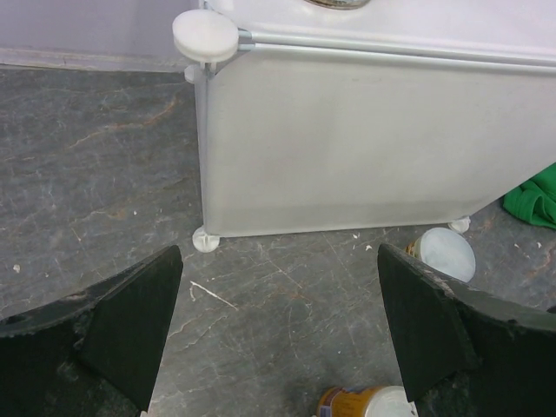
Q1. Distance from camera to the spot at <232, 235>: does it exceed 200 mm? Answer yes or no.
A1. Yes.

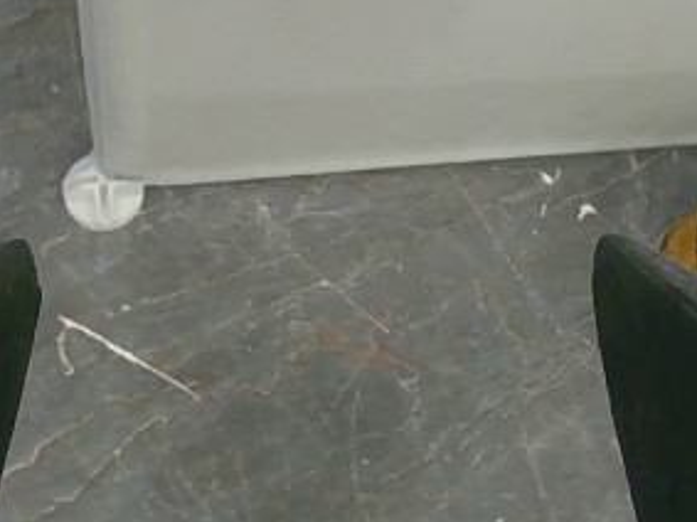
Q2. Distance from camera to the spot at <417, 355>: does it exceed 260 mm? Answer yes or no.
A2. Yes.

